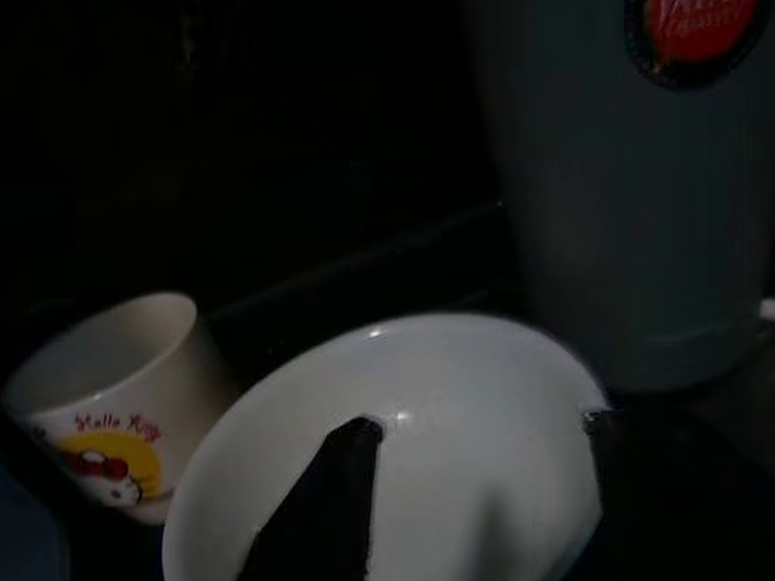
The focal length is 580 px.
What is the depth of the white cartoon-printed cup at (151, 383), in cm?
22.6
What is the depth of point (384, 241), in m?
0.32
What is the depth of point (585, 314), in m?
0.25
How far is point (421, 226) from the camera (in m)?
0.32
